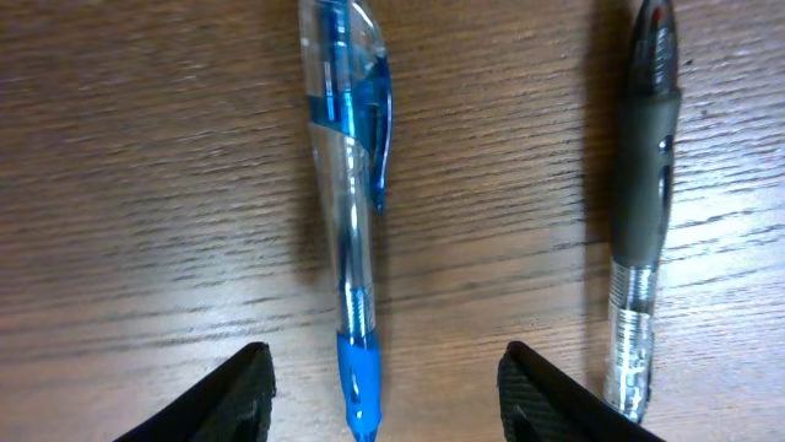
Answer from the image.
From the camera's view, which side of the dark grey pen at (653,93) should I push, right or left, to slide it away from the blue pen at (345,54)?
Left
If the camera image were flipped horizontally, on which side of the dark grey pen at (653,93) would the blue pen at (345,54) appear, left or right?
Right
